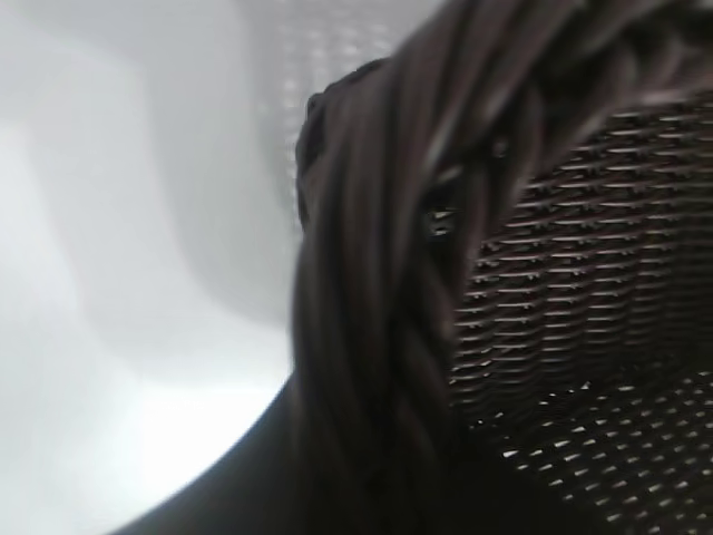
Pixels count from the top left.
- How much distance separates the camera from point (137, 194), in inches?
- 7.2 inches
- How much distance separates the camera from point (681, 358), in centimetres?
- 25.1 centimetres
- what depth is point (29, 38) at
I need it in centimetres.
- 16.0 centimetres
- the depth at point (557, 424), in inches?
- 9.1 inches
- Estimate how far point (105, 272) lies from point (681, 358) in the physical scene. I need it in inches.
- 9.2 inches
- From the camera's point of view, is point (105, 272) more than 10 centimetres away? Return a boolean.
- True
